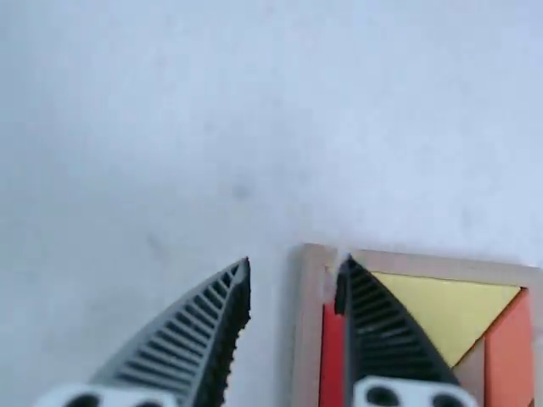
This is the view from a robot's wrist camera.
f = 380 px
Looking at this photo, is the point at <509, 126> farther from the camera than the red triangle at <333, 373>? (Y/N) Y.
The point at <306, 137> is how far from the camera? Approximately 18 cm.
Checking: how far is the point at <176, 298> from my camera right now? Approximately 16 cm.
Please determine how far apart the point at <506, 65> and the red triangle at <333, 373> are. Approximately 19 cm.
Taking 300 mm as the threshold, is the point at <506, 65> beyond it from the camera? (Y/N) N.
